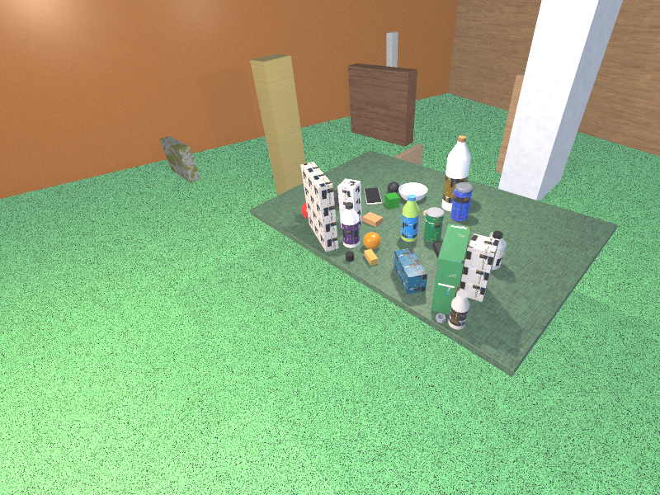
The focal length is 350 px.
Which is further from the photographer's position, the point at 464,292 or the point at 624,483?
the point at 624,483

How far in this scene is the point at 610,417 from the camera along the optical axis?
1369mm

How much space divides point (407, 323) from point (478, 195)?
722 millimetres

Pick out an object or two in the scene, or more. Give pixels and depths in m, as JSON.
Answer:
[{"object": "bottle", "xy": [350, 226], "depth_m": 1.306}, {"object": "box", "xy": [410, 271], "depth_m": 1.124}, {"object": "can", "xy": [433, 224], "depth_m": 1.299}]

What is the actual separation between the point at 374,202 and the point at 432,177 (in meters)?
0.378

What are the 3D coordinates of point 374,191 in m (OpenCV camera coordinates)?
(0.217, -0.268, 1.686)

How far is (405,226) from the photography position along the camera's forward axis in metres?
1.333

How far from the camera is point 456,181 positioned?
141.9 centimetres

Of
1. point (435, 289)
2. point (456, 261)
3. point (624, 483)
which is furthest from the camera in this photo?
point (624, 483)

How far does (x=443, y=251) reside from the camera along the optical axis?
3.209ft

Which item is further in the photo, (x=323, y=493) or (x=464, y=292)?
(x=323, y=493)

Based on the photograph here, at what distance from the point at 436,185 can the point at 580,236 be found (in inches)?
24.82

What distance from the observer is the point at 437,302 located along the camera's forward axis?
1.051m

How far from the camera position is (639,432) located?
4.318 ft

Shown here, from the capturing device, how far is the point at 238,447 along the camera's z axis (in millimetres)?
1399

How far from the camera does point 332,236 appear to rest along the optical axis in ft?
4.353

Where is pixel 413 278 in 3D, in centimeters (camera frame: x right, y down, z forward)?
(26.5, 9.8, 110.7)

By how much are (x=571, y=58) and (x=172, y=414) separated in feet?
9.177
